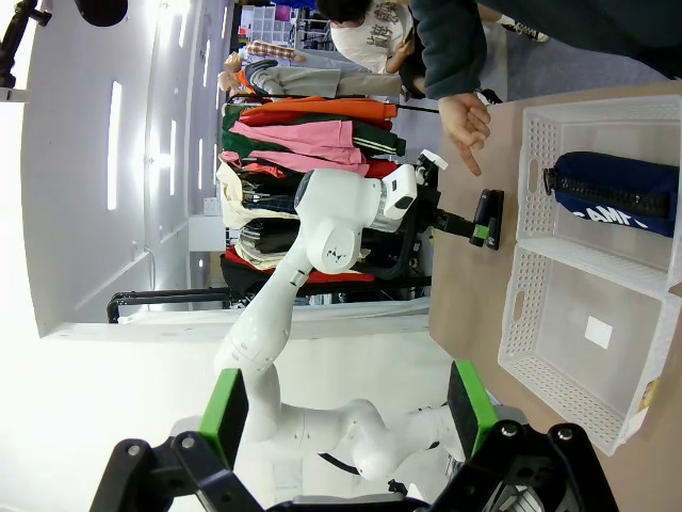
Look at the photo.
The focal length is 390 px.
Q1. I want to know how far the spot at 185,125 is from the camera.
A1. Roughly 5.05 m

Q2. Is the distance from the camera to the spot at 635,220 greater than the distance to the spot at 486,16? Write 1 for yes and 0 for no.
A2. 0

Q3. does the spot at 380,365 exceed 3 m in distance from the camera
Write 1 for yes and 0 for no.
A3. 0

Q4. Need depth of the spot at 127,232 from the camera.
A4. Roughly 3.04 m

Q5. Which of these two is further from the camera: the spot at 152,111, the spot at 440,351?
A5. The spot at 152,111

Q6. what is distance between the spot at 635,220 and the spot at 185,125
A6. Roughly 5.70 m

